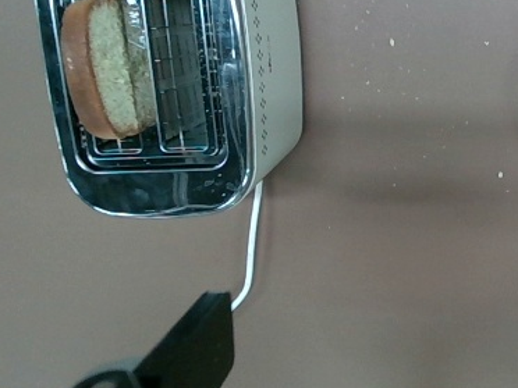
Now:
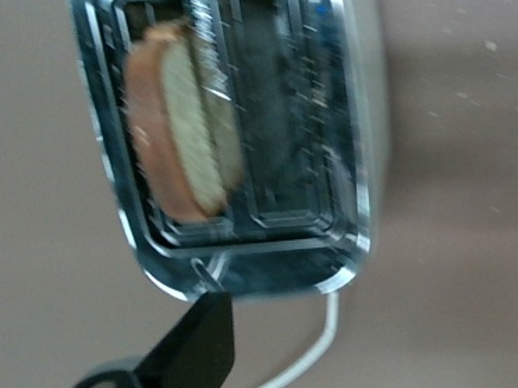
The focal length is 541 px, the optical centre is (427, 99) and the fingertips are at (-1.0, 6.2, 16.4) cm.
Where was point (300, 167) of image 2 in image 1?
[201, 111]
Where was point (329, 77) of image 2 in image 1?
[222, 37]
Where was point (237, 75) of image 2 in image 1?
[158, 36]
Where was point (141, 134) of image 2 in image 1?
[69, 62]
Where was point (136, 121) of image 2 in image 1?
[67, 54]
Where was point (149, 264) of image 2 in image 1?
[76, 181]
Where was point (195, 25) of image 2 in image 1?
out of view
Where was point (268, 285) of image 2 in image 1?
[167, 202]
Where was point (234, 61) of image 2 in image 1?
[156, 25]
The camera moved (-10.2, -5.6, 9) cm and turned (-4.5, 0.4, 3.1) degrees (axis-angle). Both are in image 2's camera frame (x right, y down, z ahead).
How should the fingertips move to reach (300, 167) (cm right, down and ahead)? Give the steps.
In image 1: (201, 111)
Lens distortion: small
Without the rotation = (201, 111) rotated by (4.5, -0.4, -3.1) degrees = (196, 81)
Disparity in x = 196 - 300 = -104 px
Pixels from centre = 196 - 427 = -231 px
Depth = (focal length * move right - pixels from centre * move ahead) / disparity = (541 * (-10.2) - (-231) * 9) / (-104) = (-5518.2 - (-2079)) / (-104) = -3439.2 / (-104) = 33.1 cm
Right of the camera = (x - centre x) * depth / focal length = (300 - 427) * 33.1 / 541 = -7.8 cm
Down from the camera = (y - centre y) * depth / focal length = (167 - 99) * 33.1 / 541 = 4.2 cm
Offset = (right, down, depth) - fingertips = (-7.8, 4.2, 33.1) - (-1.0, 6.2, 16.4) = (-6.8, -2.0, 16.7) cm
Would the fingertips close on that exact spot? no
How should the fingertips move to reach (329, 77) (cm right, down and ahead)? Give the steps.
In image 1: (222, 37)
Lens distortion: small
Without the rotation = (222, 37) rotated by (4.5, -0.4, -3.1) degrees = (211, 5)
Disparity in x = 211 - 329 = -118 px
Pixels from centre = 211 - 427 = -216 px
Depth = (focal length * move right - pixels from centre * move ahead) / disparity = (541 * (-10.2) - (-216) * 9) / (-118) = (-5518.2 - (-1944)) / (-118) = -3574.2 / (-118) = 30.3 cm
Right of the camera = (x - centre x) * depth / focal length = (329 - 427) * 30.3 / 541 = -5.5 cm
Down from the camera = (y - centre y) * depth / focal length = (77 - 99) * 30.3 / 541 = -1.2 cm
Offset = (right, down, depth) - fingertips = (-5.5, -1.2, 30.3) - (-1.0, 6.2, 16.4) = (-4.5, -7.4, 13.9) cm
Would the fingertips close on that exact spot? no
